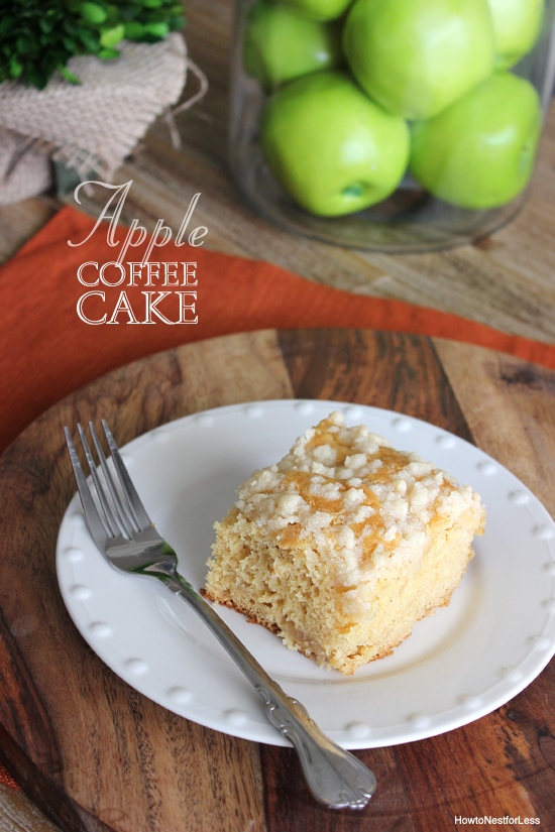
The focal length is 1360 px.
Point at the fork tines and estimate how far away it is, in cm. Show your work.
Pixel: (106, 488)
Edge pixels: (79, 424), (124, 537)
Size in the image = sqrt((124 - 79)**2 + (537 - 424)**2) = 122 px
Physical size ~ 4.1 cm
Depth = focal length * physical size / size in the image = 1360 * 4.1 / 122 = 45.7 cm
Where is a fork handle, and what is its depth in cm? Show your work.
Pixel: (289, 717)
Edge pixels: (174, 574), (361, 808)
Size in the image = sqrt((361 - 174)**2 + (808 - 574)**2) = 300 px
Physical size ~ 8.5 cm
Depth = focal length * physical size / size in the image = 1360 * 8.5 / 300 = 38.5 cm
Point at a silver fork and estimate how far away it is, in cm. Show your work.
Pixel: (160, 562)
Edge pixels: (64, 429), (360, 807)
Size in the image = sqrt((360 - 64)**2 + (807 - 429)**2) = 480 px
Physical size ~ 15.0 cm
Depth = focal length * physical size / size in the image = 1360 * 15.0 / 480 = 42.5 cm
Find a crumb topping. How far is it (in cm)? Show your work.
Pixel: (351, 497)
Edge pixels: (240, 489), (480, 507)
Size in the image = sqrt((480 - 240)**2 + (507 - 489)**2) = 241 px
Physical size ~ 7.8 cm
Depth = focal length * physical size / size in the image = 1360 * 7.8 / 241 = 44.0 cm
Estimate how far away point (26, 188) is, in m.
0.693
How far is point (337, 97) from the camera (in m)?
0.612
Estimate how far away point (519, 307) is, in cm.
67.1
